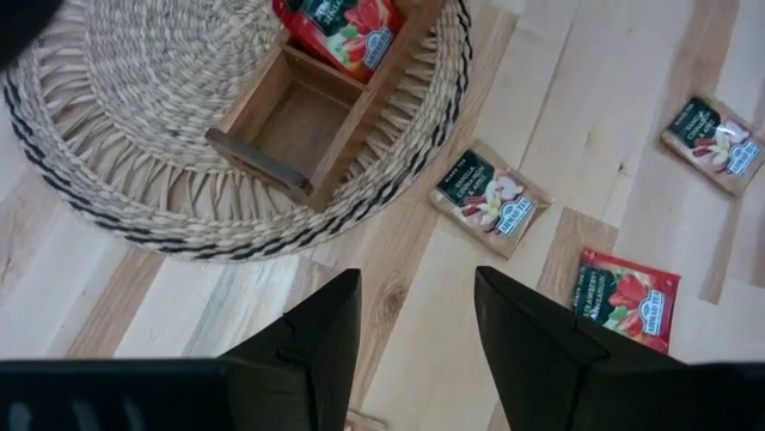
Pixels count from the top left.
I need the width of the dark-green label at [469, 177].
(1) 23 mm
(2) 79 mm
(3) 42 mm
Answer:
(3) 42 mm
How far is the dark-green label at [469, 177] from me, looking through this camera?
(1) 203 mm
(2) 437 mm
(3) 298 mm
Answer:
(3) 298 mm
